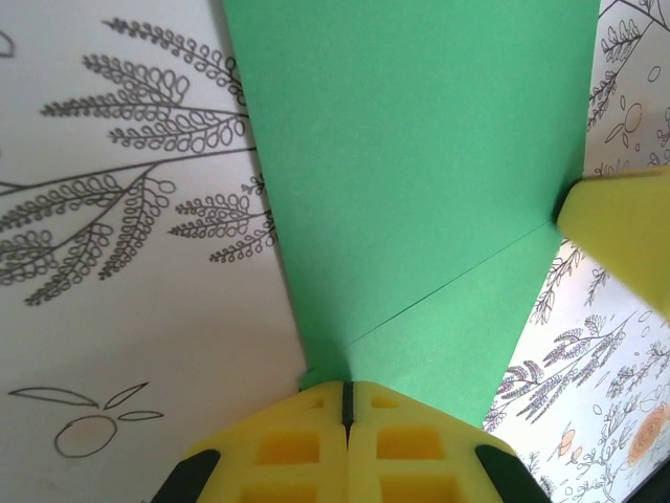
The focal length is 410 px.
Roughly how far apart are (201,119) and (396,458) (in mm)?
65

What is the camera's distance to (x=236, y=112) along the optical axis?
63mm

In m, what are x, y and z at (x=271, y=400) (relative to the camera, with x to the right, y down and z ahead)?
(-0.014, 0.031, 0.084)

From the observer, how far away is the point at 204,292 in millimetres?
69

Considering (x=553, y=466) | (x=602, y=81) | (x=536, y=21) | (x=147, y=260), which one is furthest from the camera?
(x=553, y=466)

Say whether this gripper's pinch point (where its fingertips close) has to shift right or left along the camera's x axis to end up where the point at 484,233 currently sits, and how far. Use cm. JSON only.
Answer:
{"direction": "right", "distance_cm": 3.5}

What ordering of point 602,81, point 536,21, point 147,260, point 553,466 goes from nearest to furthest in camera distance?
point 147,260 < point 536,21 < point 602,81 < point 553,466

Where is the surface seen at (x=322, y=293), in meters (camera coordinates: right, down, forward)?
(-0.003, 0.008, 0.082)

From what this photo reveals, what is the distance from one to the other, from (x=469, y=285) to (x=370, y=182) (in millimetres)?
45

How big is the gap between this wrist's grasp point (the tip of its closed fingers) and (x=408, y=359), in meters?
0.020

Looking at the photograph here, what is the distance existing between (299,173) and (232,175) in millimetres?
12

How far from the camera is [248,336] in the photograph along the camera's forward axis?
3.02 inches

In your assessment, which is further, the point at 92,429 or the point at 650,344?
the point at 650,344

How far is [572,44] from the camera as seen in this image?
98 mm

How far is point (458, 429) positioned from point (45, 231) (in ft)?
0.228

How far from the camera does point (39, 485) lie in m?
0.065

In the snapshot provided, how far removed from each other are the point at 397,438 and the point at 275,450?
2.1 centimetres

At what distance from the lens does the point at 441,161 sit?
8.8 cm

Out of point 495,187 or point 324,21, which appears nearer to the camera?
point 324,21

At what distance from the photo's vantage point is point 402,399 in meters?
0.079

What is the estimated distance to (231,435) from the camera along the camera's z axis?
0.068 meters

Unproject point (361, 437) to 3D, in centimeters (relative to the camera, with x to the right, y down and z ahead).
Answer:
(0.4, 3.0, 6.6)

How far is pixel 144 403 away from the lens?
70 mm

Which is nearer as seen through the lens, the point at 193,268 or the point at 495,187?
the point at 193,268

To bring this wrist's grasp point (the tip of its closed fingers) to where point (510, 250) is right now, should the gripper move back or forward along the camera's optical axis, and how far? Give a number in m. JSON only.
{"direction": "forward", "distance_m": 0.018}

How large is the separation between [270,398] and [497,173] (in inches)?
2.90

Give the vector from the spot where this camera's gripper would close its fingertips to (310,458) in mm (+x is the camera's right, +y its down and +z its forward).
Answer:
(-7, 2, -23)
